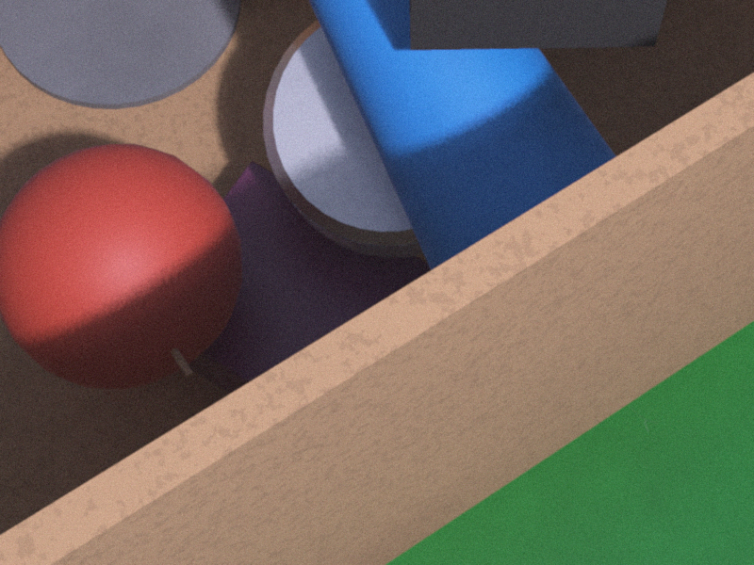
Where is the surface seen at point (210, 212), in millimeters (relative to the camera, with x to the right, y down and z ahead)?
(-51, -21, 438)

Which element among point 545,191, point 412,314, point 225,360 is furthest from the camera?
point 225,360

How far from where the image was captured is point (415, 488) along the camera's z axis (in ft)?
1.358

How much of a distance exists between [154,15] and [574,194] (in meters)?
0.308

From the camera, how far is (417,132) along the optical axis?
16.25 inches

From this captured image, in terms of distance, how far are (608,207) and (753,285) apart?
0.183 metres

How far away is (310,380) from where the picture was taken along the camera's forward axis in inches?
11.22

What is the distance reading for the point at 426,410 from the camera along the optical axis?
345mm

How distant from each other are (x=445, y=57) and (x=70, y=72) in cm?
20.3

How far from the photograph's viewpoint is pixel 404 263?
0.499m

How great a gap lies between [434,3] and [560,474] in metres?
0.194

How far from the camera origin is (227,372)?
1.593ft

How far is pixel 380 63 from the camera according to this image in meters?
0.417

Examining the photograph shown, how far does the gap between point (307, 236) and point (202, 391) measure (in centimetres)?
6.7

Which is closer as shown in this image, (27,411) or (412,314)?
(412,314)

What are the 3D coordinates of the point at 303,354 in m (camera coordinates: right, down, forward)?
(-0.015, 0.014, 0.287)

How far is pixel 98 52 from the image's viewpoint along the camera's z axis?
560 millimetres

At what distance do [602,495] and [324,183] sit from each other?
0.484ft

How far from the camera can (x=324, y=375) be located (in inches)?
11.24

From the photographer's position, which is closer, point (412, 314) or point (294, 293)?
point (412, 314)

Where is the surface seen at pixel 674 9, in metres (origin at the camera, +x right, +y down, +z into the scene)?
(0.119, -0.109, 0.574)

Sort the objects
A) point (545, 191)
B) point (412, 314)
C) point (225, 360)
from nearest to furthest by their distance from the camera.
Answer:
point (412, 314) → point (545, 191) → point (225, 360)

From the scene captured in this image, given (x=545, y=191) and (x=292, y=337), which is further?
(x=292, y=337)
